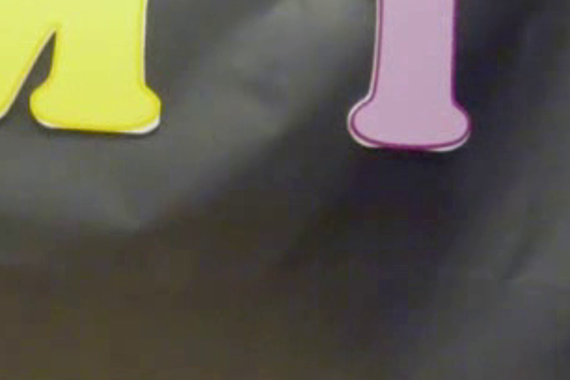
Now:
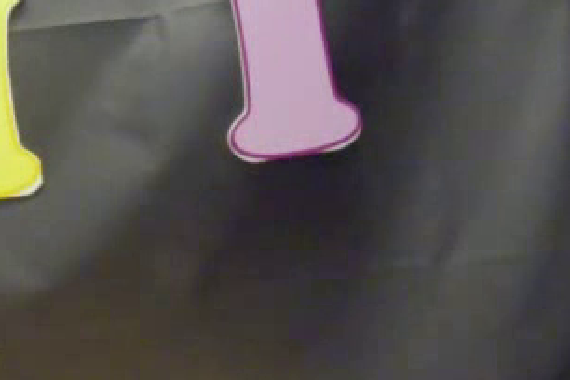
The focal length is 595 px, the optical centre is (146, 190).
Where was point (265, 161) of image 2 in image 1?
[376, 147]
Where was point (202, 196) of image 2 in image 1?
[310, 169]
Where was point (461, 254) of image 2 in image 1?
[529, 272]
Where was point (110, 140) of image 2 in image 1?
[234, 97]
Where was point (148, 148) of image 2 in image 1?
[270, 111]
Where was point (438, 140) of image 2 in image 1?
[534, 160]
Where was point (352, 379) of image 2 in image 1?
[402, 376]
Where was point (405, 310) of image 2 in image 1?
[466, 316]
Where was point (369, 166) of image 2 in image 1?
[464, 175]
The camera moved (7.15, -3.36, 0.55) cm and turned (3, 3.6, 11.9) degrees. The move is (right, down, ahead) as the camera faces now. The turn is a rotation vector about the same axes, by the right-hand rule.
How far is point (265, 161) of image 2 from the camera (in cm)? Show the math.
Same point in image 1: (376, 147)
Lens distortion: too large to triangulate
Estimated depth ≈ 62.8 cm
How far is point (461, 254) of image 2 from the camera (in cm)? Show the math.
Same point in image 1: (529, 272)
Lens distortion: too large to triangulate
Estimated depth ≈ 62.6 cm
